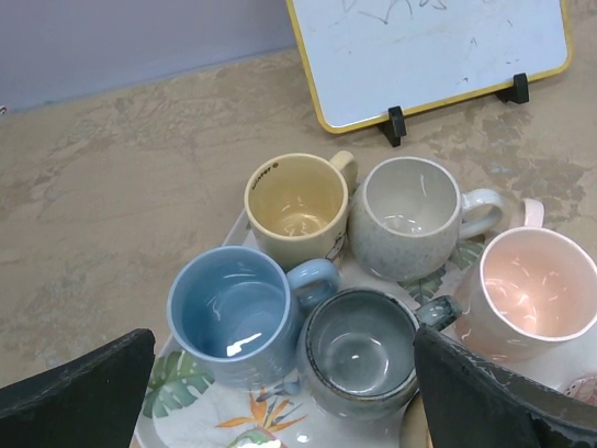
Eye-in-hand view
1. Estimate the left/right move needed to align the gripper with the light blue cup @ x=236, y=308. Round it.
Left by 5 cm.
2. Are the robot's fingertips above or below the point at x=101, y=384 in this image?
Above.
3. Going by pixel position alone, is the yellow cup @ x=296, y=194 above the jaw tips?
Yes.
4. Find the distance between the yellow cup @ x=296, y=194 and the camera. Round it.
About 38 cm.
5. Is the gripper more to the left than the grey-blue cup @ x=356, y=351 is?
Yes.
